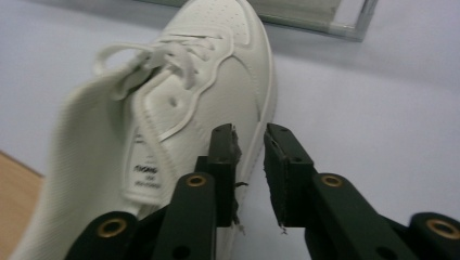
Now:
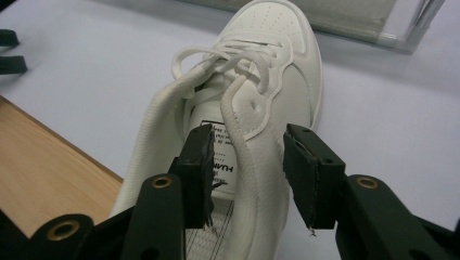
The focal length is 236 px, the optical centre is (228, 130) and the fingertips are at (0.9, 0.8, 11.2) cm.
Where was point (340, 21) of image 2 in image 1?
[291, 11]
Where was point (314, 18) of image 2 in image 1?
[266, 11]
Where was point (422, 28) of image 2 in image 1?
[367, 15]
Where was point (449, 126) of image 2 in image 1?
[399, 111]
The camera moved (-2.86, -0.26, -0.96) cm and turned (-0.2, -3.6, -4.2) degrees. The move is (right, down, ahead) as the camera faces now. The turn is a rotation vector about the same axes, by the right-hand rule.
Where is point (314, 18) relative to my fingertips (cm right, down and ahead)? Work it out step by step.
Match in image 1: (266, 11)
Lens distortion: small
Corrected for the turn = (266, 11) rotated by (0.2, 3.6, 4.2) degrees = (290, 12)
Parallax in x = 290 − 314 = -24 px
Pixels from centre = 290 − 228 = 62 px
Depth = (focal length × move right − pixels from centre × move ahead) ÷ parallax = (236 × (-2.86) − 62 × (-0.96)) ÷ (-24) = (-674.96 − (-59.52)) ÷ (-24) = -615.44 ÷ (-24) = 25.6 cm
Right of the camera = (x − centre x) × depth ÷ focal length = (314 − 228) × 25.6 ÷ 236 = 9.3 cm
Down from the camera = (y − centre y) × depth ÷ focal length = (18 − 130) × 25.6 ÷ 236 = -12.1 cm
Offset = (right, down, depth) − fingertips = (9.3, -12.1, 25.6) − (0.9, 0.8, 11.2) = (8.4, -12.9, 14.4) cm
Would the fingertips close on that exact spot? no
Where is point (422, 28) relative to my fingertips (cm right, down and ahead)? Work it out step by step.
Match in image 1: (367, 15)
Lens distortion: small
Corrected for the turn = (367, 15) rotated by (0.2, 3.6, 4.2) degrees = (397, 21)
Parallax in x = 397 − 422 = -25 px
Pixels from centre = 397 − 228 = 169 px
Depth = (focal length × move right − pixels from centre × move ahead) ÷ parallax = (236 × (-2.86) − 169 × (-0.96)) ÷ (-25) = (-674.96 − (-162.24)) ÷ (-25) = -512.72 ÷ (-25) = 20.5 cm
Right of the camera ≈ 17.0 cm
Down from the camera ≈ -9.0 cm
Offset = (right, down, depth) − fingertips = (17.0, -9.0, 20.5) − (0.9, 0.8, 11.2) = (16.1, -9.8, 9.3) cm
Would the fingertips close on that exact spot? no
